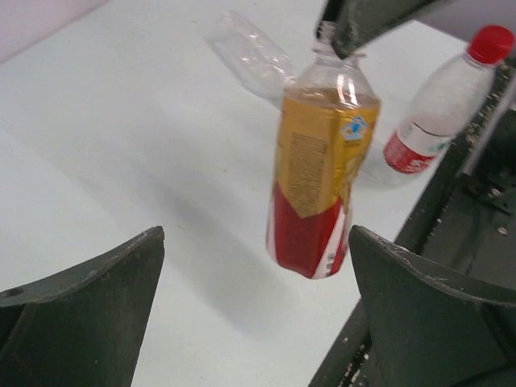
Question: Compute the distance along the gripper's forward axis from the finger tips to the red-capped bottle near (x=434, y=120).
Answer: Approximately 19.2 cm.

Question: am i left of the red-capped bottle near (x=434, y=120)
True or false?
Answer: True.

